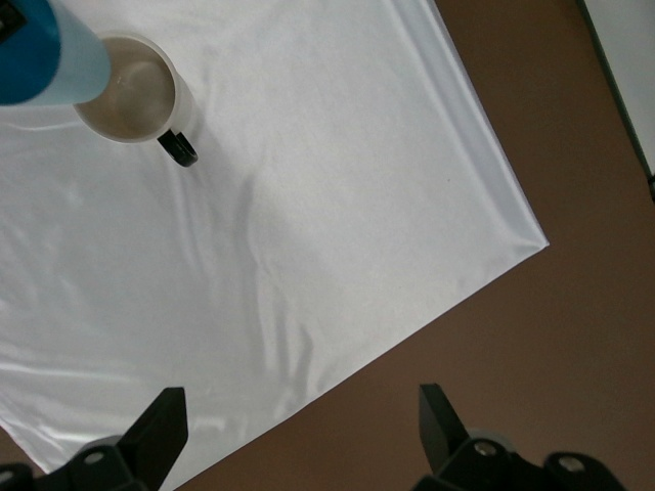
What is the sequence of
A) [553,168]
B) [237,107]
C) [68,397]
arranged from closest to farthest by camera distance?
1. [237,107]
2. [68,397]
3. [553,168]

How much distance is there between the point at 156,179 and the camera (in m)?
0.45

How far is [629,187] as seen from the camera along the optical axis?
1.786ft

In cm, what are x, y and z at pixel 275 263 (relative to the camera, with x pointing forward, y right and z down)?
(48.5, -6.6, 2.0)

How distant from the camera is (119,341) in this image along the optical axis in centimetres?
47.3

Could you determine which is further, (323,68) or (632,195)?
(632,195)

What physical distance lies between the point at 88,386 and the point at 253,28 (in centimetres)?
46.2

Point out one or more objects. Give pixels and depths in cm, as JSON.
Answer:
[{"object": "mug", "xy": [133, 92], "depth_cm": 41.9}, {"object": "cup", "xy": [46, 56], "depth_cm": 24.4}]

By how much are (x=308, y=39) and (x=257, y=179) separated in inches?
6.59

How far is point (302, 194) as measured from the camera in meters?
0.47

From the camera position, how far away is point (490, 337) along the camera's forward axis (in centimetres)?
55.4

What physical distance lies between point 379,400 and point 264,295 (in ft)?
0.72

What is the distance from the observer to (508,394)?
577 millimetres

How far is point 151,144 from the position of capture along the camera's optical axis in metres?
0.44

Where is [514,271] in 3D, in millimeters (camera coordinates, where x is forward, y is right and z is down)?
(540, 252, 34)

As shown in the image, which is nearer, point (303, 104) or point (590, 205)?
point (303, 104)

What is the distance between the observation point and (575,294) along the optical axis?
1.846ft

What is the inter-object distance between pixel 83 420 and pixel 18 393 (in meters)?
0.08
